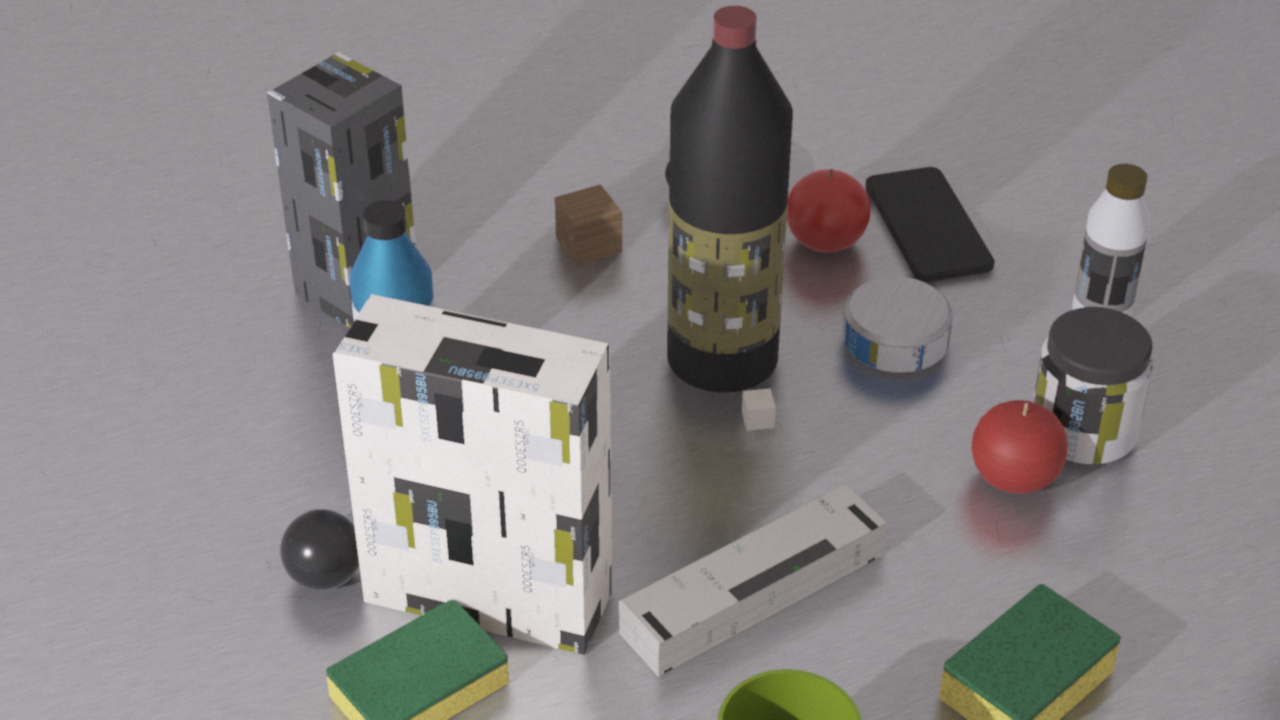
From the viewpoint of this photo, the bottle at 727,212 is 1.50 m away.
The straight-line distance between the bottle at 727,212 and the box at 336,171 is 0.30 m.
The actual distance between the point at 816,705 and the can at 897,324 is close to 0.41 m.
